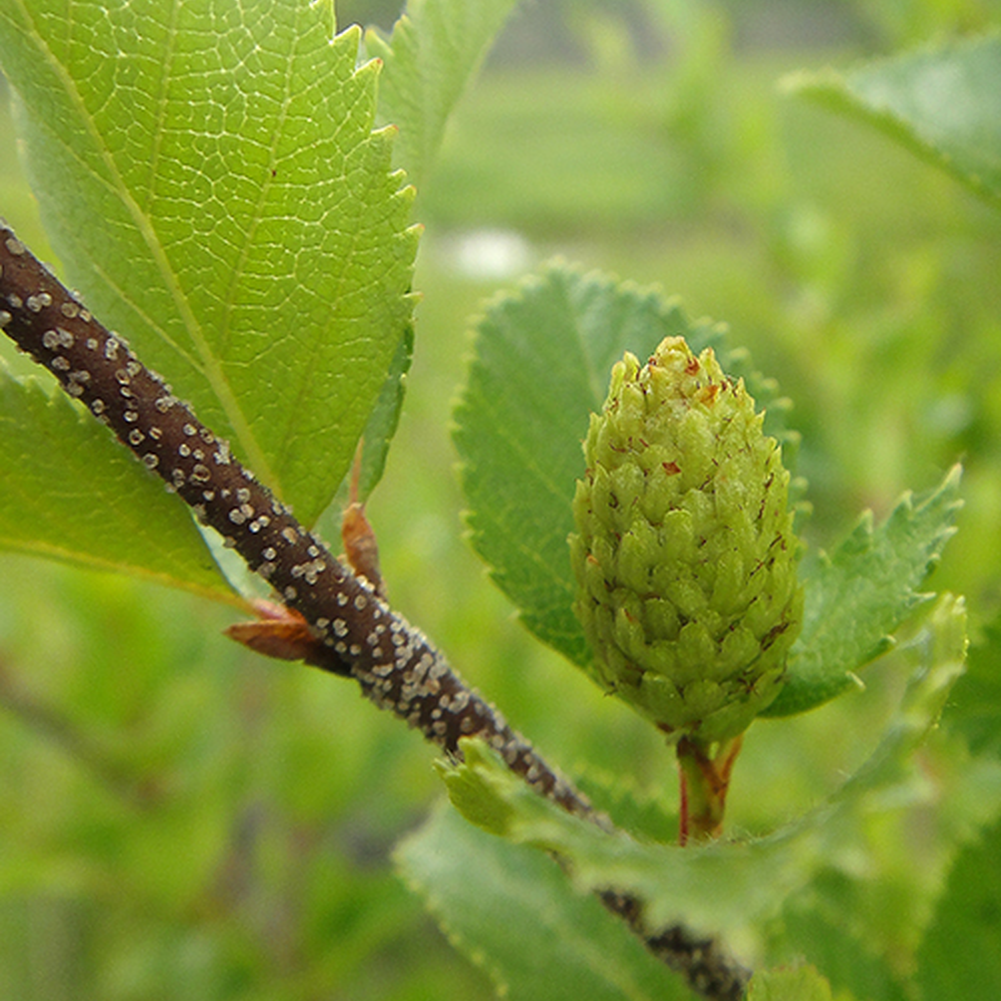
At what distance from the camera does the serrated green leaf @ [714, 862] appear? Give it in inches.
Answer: 2.5 in
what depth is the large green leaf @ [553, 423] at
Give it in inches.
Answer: 3.6 in
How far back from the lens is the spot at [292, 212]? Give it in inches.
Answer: 2.9 in
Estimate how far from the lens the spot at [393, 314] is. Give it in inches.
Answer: 3.1 in
